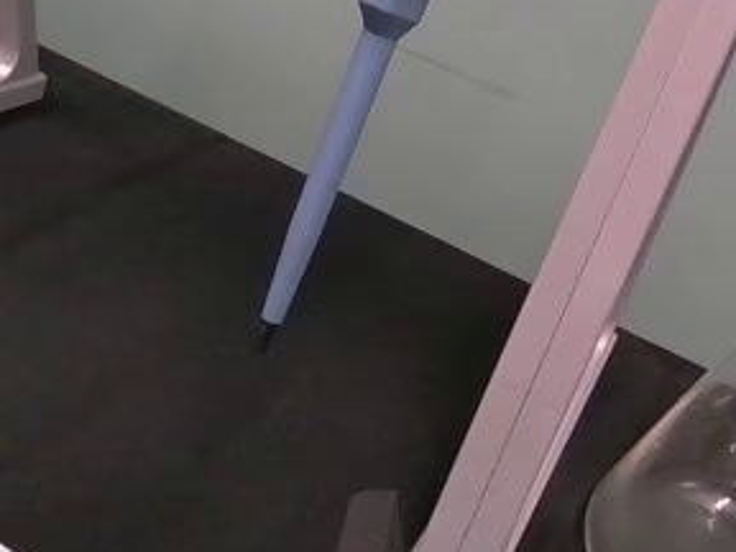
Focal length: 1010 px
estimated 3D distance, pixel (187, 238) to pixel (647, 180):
22 centimeters
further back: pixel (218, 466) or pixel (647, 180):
pixel (218, 466)
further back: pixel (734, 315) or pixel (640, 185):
pixel (734, 315)
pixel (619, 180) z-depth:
24 centimeters
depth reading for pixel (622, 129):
24 centimeters
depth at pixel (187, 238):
41 centimeters
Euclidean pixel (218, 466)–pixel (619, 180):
15 centimeters
